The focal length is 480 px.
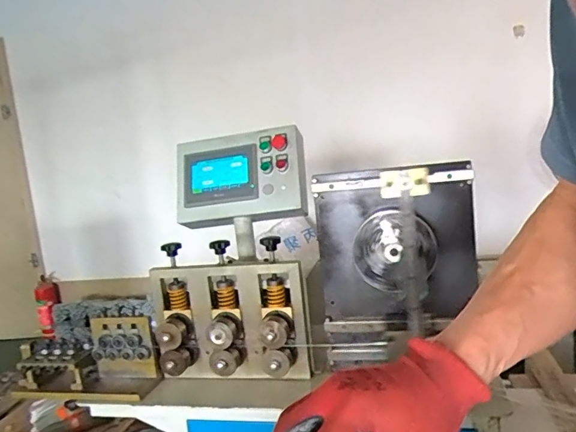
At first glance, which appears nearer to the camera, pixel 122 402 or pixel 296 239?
pixel 122 402

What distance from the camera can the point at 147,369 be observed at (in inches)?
43.58

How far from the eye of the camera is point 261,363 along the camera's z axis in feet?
3.578

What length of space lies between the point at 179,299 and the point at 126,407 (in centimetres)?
25.7

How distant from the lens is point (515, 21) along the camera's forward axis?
2.397m

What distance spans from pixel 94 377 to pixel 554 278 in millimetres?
1057

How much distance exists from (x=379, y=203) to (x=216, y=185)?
0.417 m

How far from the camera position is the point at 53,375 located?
113.5 cm

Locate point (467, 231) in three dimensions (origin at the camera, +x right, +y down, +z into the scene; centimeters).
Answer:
(37.4, 3.2, 99.0)

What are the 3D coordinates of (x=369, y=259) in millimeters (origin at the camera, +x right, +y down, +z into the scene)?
(171, 91, 989)

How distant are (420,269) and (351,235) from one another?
196mm

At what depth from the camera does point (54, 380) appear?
1139 millimetres

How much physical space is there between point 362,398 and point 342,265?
77.2cm

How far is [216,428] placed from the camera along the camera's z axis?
1030 mm

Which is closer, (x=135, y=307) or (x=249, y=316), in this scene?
(x=249, y=316)

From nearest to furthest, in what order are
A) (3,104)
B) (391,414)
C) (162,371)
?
(391,414)
(162,371)
(3,104)

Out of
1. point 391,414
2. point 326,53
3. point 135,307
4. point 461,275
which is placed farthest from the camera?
point 135,307

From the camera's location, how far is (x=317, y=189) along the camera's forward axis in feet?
3.374

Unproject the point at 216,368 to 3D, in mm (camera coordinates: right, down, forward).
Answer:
(-156, 333, 1036)

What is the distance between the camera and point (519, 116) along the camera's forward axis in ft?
8.515

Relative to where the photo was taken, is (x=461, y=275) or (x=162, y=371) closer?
(x=461, y=275)

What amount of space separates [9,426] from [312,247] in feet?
4.919

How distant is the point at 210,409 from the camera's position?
39.43 inches
